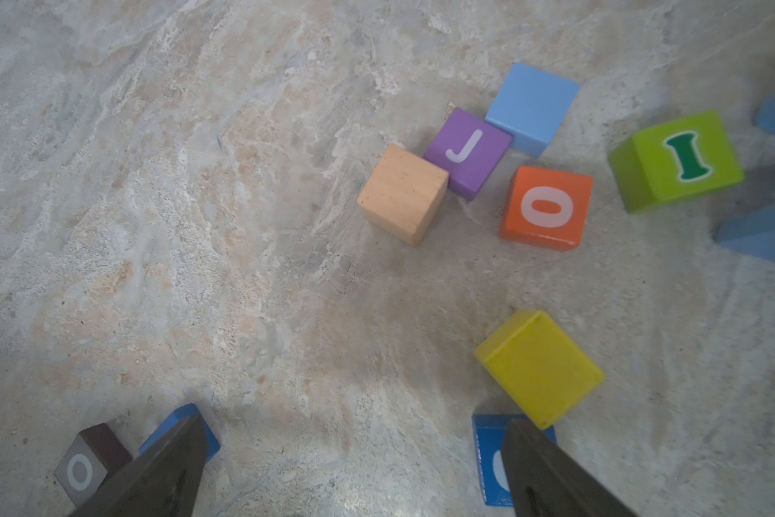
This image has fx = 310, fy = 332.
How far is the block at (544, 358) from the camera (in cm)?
11.0
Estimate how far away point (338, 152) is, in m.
0.18
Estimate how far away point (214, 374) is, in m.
0.18
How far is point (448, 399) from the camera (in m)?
0.15
